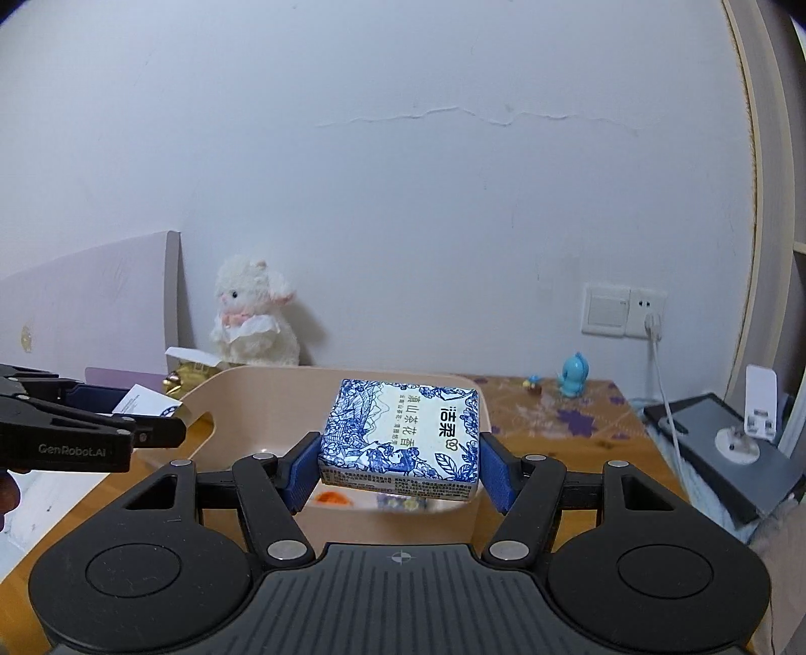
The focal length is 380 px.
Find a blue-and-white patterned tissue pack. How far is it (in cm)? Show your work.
Position in the image: (390, 437)
Edge pixels: (324, 431), (477, 446)
Span in pixels = √((477 − 324)² + (446 − 431)²) = 154 px
Real span ≈ 5.6 cm
Depth = focal length × real span ÷ span in pixels = 380 × 5.6 ÷ 154 = 13.8 cm
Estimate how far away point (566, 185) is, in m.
0.53
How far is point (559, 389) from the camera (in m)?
0.60
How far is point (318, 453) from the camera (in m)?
0.13
